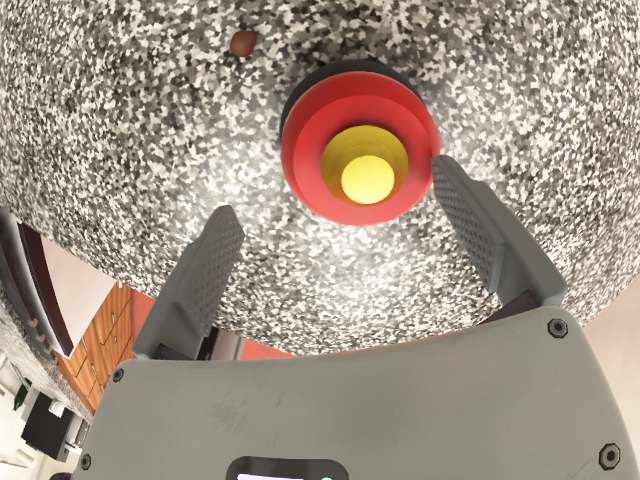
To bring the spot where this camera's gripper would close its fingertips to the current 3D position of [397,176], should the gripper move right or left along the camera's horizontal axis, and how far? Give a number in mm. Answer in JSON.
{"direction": "right", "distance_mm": 32}

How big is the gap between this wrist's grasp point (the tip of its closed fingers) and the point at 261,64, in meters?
0.106

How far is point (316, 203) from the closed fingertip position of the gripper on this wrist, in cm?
1.4

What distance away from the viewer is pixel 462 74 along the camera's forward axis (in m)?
0.159

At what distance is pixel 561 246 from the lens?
241 mm

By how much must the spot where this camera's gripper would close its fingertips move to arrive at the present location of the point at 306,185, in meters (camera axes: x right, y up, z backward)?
(-0.013, 0.007, -0.005)

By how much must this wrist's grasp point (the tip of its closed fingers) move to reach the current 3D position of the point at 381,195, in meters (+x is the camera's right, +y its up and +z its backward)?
(0.023, -0.001, 0.013)

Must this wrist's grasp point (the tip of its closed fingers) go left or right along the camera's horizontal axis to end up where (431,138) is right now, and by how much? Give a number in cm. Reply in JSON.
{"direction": "right", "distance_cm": 5.1}

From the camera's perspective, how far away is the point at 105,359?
1.423 meters

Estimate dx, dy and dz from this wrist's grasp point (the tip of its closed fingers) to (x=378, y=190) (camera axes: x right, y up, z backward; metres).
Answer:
(0.021, 0.002, 0.015)

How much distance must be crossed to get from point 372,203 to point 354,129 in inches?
1.57

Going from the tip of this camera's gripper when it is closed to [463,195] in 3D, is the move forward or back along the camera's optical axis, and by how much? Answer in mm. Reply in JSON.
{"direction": "back", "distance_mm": 48}

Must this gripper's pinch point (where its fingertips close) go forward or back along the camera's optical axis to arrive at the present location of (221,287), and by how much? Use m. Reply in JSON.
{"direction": "back", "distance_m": 0.021}

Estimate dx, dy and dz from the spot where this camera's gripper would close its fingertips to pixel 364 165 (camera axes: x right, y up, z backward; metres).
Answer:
(0.014, 0.011, 0.022)

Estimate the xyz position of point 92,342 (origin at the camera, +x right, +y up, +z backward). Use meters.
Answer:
(-1.267, -0.571, -1.187)

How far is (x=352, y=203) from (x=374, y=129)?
40 millimetres

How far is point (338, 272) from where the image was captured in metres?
0.270

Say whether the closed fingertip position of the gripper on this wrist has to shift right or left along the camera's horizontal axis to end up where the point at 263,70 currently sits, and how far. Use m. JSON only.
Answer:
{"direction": "left", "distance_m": 0.043}

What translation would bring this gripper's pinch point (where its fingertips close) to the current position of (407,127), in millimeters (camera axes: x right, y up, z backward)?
(37, 33, 16)

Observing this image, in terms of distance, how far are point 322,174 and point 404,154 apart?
0.137ft
